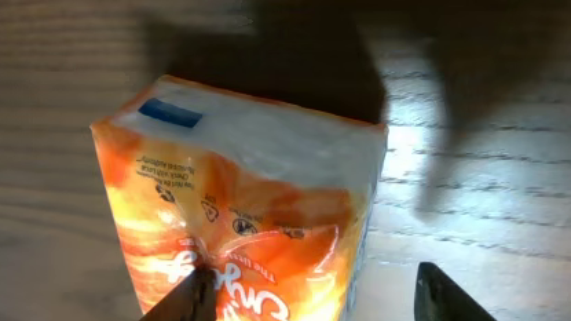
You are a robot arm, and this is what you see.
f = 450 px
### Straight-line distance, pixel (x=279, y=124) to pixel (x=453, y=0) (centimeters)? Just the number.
3.8

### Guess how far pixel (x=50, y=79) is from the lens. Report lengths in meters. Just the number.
0.109

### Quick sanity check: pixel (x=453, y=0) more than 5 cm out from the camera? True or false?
true

